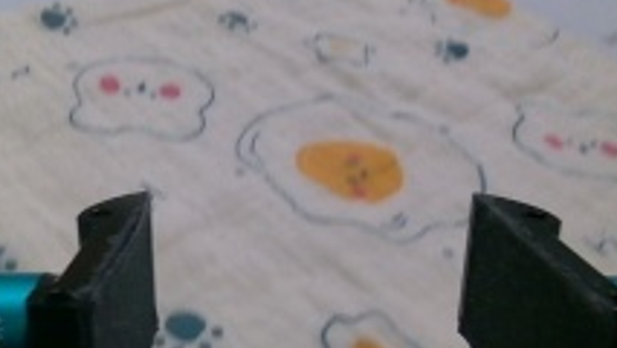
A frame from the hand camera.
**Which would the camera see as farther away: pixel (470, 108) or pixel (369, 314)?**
pixel (470, 108)

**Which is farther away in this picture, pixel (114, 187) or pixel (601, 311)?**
pixel (114, 187)

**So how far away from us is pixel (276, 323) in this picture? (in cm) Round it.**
17

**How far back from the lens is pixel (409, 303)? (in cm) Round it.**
19

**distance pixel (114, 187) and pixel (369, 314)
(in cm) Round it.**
9

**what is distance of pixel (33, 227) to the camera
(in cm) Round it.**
18

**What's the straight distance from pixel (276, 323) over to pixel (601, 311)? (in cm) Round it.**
11

